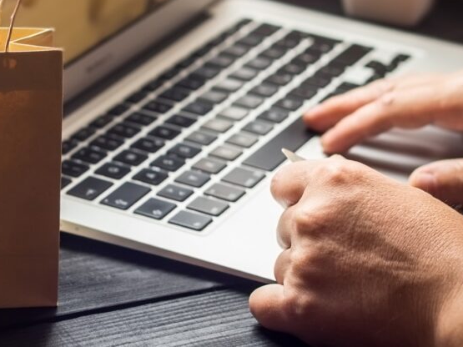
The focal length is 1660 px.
(1) Which one is deeper in the image, the laptop keyboard or point (20, 254)? Reply in plain English.
Solution: The more distant is the laptop keyboard.
(2) Could you check if the keyboard key at (276, 145) is closer to the camera than 52 cm?
Solution: no
(3) Tell me how far into the scene point (32, 223) sits, measured from the camera. Reply in plain English.
Solution: It's about 86.4 cm away.
(4) Find out if point (289, 129) is farther than 80 cm from the camera
Solution: yes
(5) What's the as-the-crow-flies distance from the laptop keyboard at (210, 123) to the keyboard key at (276, 145)? Reply in plain English.
Solution: I'd say 4.8 cm.
